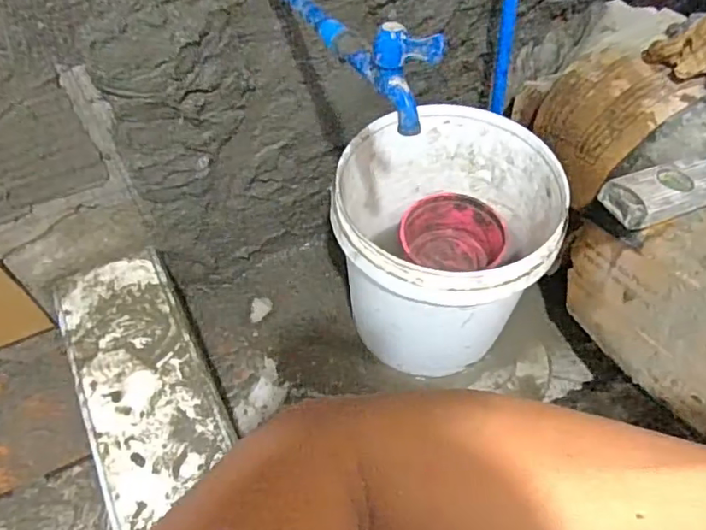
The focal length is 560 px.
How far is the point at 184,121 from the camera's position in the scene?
2.378 feet

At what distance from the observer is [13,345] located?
35.82 inches

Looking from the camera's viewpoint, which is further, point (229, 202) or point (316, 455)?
point (229, 202)

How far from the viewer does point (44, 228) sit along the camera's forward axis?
0.770 metres

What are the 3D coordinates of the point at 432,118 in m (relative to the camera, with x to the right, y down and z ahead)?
(0.117, -0.215, 0.822)

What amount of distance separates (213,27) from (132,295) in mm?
392

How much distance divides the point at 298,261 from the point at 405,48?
1.990 feet

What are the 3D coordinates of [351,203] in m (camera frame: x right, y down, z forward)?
(-0.002, -0.091, 0.827)

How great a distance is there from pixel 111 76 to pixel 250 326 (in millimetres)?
459

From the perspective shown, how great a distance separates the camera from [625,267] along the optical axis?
721 millimetres

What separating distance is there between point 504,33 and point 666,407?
0.558 m

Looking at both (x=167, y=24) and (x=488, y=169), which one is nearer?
(x=167, y=24)

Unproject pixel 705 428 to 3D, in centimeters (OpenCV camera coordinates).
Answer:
(42.5, 19.8, 67.7)

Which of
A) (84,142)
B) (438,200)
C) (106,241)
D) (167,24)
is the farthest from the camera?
(438,200)

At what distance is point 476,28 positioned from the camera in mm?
864

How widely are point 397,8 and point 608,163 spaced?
35.4 centimetres

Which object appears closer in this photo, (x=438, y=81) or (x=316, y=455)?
(x=316, y=455)

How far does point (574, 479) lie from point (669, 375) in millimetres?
546

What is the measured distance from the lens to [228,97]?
0.739m

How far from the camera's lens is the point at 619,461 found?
0.804 ft

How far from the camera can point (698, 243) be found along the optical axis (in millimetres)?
652

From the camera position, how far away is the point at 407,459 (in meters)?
0.246

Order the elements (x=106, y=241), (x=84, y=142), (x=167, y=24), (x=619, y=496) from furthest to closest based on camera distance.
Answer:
(x=106, y=241)
(x=84, y=142)
(x=167, y=24)
(x=619, y=496)
